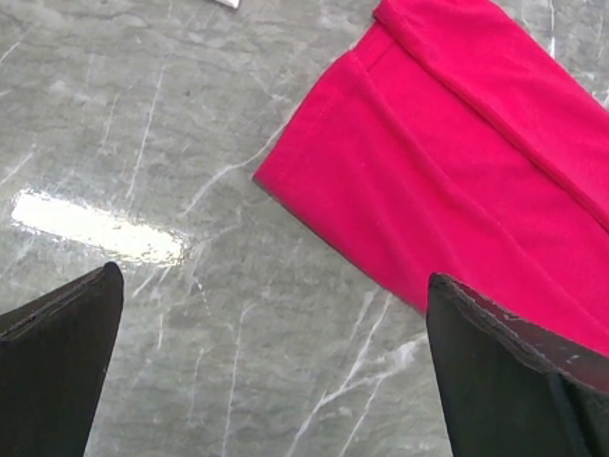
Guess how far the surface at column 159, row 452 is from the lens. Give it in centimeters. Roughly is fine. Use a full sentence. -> The surface at column 159, row 452 appears at a camera distance of 31 cm.
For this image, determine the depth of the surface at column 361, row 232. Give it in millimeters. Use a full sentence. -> The surface at column 361, row 232 has a depth from the camera of 361 mm.
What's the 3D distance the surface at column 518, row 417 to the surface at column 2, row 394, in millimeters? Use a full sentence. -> Going straight from the surface at column 518, row 417 to the surface at column 2, row 394 covers 85 mm.
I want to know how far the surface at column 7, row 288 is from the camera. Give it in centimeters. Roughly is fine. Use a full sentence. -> From the viewpoint of this photo, the surface at column 7, row 288 is 30 cm away.
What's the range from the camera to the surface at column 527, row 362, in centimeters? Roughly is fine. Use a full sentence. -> Measured from the camera, the surface at column 527, row 362 is 9 cm away.
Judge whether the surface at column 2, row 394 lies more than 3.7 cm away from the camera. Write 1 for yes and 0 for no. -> 1
